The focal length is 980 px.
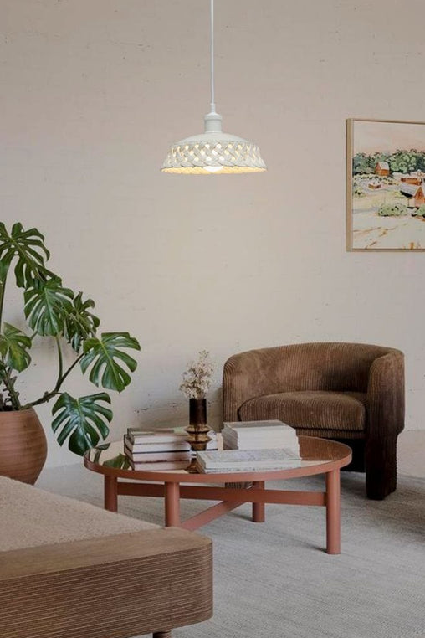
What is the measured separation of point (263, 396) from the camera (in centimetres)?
511

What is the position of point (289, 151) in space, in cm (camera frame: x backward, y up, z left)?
(-643, 110, -50)

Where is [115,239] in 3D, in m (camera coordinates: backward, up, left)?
(-5.94, 0.49, 0.59)

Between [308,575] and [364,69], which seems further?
[364,69]

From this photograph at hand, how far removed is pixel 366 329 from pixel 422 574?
3350 mm

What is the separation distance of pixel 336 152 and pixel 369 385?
2.33 m

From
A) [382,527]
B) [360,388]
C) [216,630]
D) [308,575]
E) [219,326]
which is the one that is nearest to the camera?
[216,630]

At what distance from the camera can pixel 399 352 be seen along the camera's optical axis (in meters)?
5.02

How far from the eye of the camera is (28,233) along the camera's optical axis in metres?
5.07

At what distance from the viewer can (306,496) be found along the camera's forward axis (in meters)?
3.85

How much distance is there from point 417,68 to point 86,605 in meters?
5.86

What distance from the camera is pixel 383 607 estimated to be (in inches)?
123

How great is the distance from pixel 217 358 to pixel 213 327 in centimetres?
20

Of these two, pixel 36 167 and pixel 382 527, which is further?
pixel 36 167

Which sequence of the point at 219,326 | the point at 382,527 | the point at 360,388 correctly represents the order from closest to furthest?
the point at 382,527, the point at 360,388, the point at 219,326

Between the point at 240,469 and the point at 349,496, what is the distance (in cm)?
138

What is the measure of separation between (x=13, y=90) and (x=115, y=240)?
1.06 meters

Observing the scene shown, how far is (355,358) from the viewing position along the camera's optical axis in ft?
17.6

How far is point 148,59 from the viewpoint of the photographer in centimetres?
599

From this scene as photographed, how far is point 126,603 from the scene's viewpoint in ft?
5.46

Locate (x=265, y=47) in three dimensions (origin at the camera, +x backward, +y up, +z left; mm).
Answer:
(-6342, 1766, -346)

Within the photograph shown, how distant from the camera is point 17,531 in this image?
1.86 m

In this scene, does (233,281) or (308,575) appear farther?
(233,281)
